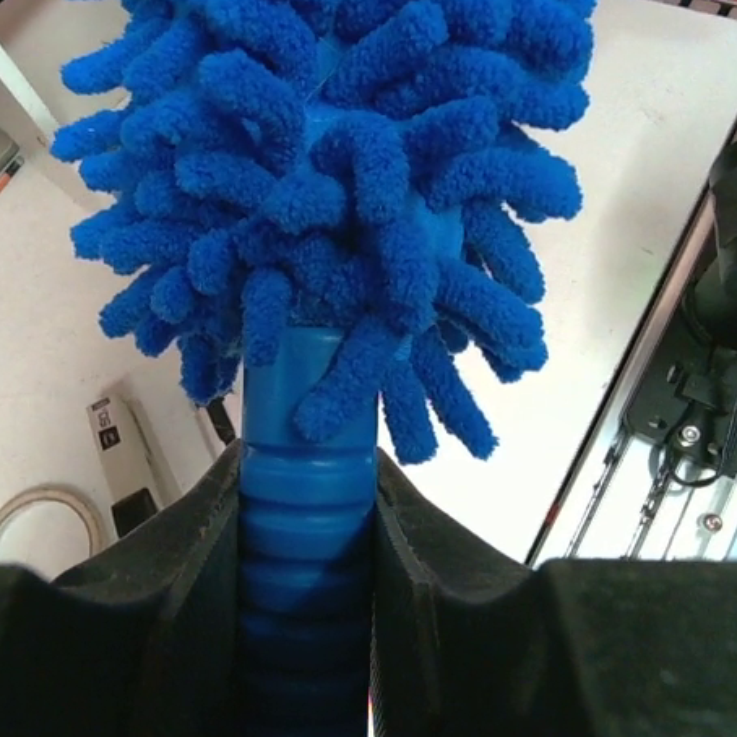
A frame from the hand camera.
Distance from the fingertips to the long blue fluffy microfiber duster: 7.1 centimeters.
